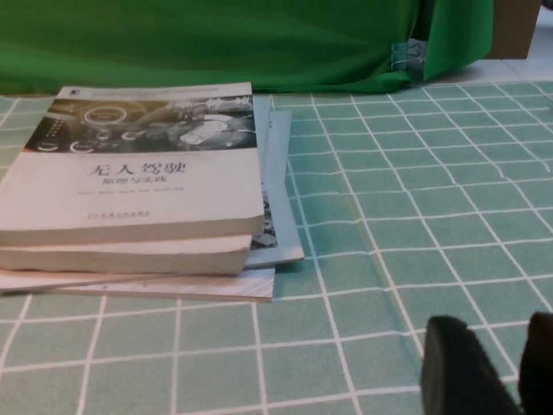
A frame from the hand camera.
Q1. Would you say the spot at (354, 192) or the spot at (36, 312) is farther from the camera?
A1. The spot at (354, 192), I'd say.

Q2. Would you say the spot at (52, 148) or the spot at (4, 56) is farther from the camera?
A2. The spot at (4, 56), I'd say.

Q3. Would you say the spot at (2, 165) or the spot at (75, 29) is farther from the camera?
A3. The spot at (75, 29), I'd say.

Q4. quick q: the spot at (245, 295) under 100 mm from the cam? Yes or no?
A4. no

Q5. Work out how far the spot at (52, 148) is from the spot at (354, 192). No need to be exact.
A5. About 215 mm, straight-line.

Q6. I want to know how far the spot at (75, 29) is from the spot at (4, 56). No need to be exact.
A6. I get 78 mm.

